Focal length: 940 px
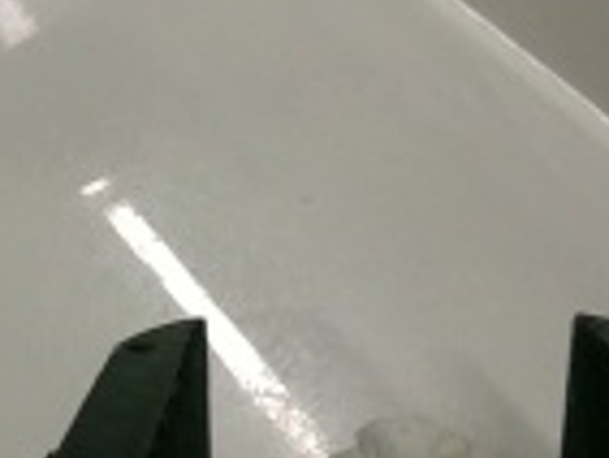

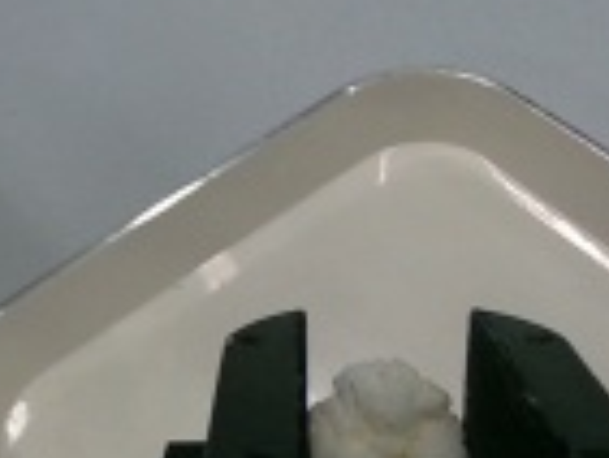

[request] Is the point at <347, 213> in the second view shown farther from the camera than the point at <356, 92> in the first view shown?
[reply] Yes
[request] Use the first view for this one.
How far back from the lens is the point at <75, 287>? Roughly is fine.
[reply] 136 mm
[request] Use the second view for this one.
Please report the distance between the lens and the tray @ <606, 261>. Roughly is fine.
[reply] 204 mm
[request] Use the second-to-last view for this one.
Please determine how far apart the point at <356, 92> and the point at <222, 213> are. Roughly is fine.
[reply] 31 mm
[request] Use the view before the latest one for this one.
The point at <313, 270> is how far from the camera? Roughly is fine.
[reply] 135 mm
